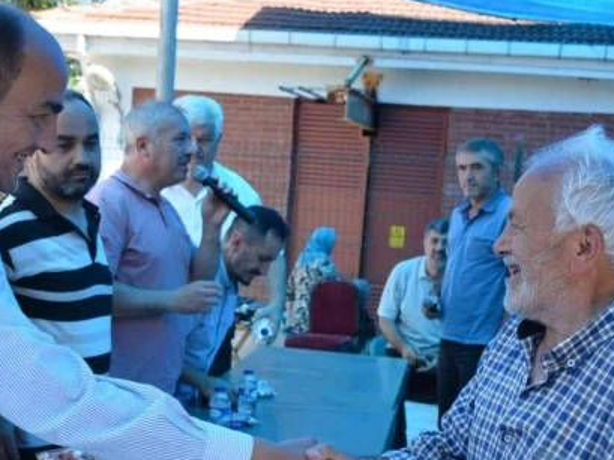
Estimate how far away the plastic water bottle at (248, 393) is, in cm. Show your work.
Endpoints: (249, 369), (246, 416)
True size ≈ 19.1 cm
Size in the image = √((249 − 246)² + (416 − 369)²) = 47 px
Focal length ≈ 960 px
Distance = focal length × true size ÷ size in the image = 960 × 19.1 ÷ 47 = 390.1 cm
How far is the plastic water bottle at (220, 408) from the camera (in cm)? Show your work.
Endpoints: (220, 386), (220, 425)
True size ≈ 14.8 cm
Size in the image = 425 − 386 = 39 px
Distance = focal length × true size ÷ size in the image = 960 × 14.8 ÷ 39 = 364.3 cm
